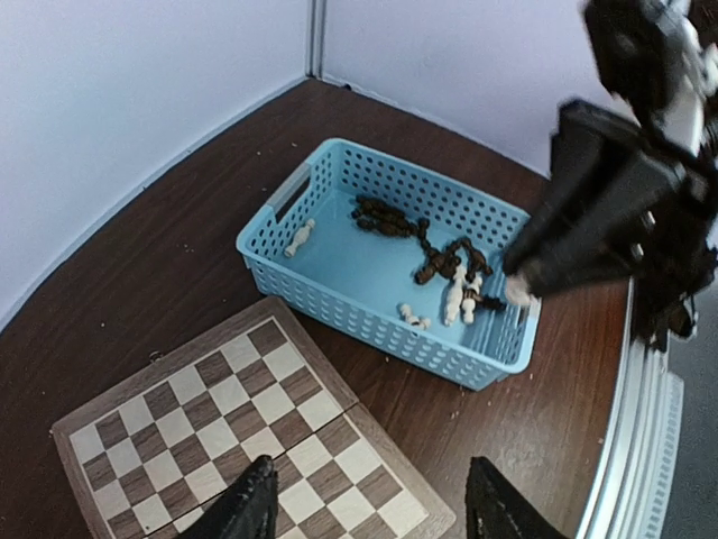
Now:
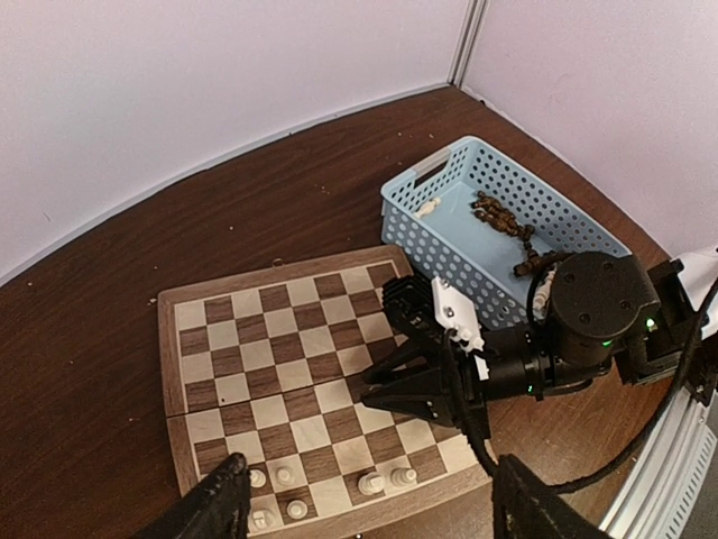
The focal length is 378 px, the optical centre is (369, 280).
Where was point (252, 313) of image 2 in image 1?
[145, 425]
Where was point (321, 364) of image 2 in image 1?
[229, 462]
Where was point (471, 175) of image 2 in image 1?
[344, 180]
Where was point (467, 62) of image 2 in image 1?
[321, 48]
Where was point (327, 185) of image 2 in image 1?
[189, 242]
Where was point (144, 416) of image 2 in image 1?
out of view
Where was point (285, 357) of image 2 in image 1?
[191, 465]
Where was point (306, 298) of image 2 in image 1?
[193, 390]
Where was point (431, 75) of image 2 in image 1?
[286, 73]
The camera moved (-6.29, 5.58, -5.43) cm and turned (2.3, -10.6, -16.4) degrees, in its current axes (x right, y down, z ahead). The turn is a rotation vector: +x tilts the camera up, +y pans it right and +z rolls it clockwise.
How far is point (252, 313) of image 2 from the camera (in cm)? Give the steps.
Same point in image 1: (145, 425)
Lens distortion: too large to triangulate
Depth by eye ≈ 37.7 cm
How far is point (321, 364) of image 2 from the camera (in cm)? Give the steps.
Same point in image 1: (229, 462)
Lens distortion: too large to triangulate
Depth by eye ≈ 35.6 cm
